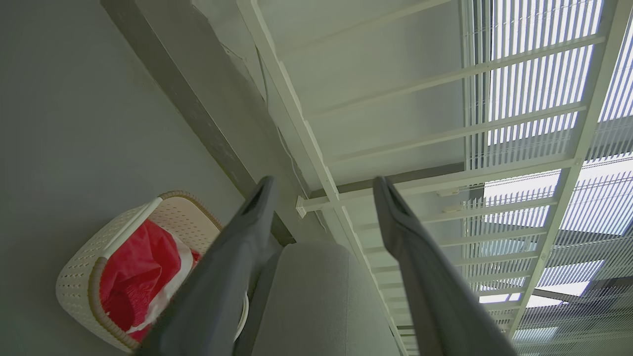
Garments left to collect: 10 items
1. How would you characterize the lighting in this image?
Dim, with bright window light
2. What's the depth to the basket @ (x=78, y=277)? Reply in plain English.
That's 28.4 cm.
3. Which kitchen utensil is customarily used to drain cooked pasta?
A colander
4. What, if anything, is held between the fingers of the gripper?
Nothing; the gripper is open
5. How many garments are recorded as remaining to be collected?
10 items
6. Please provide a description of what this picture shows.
A tilted indoor view shows two dark gripper fingers, a light-colored basket containing red and white fabric, a pale metal frame with bars, and windows with blinds.
